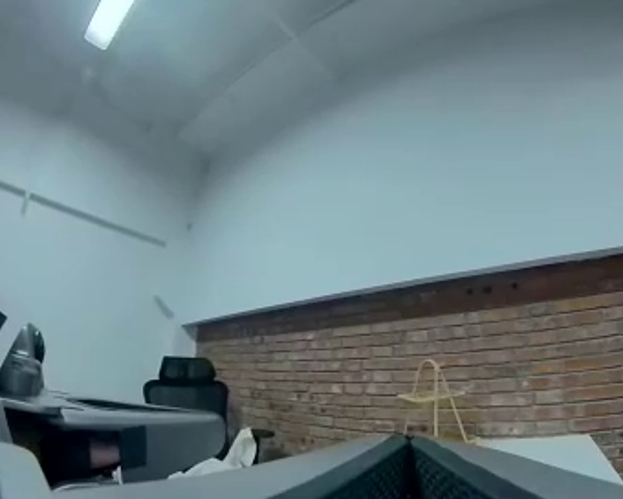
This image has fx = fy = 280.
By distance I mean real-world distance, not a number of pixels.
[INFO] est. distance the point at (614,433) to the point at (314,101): 2.64 m
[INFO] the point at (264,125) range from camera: 2.54 m
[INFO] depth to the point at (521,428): 0.69 m
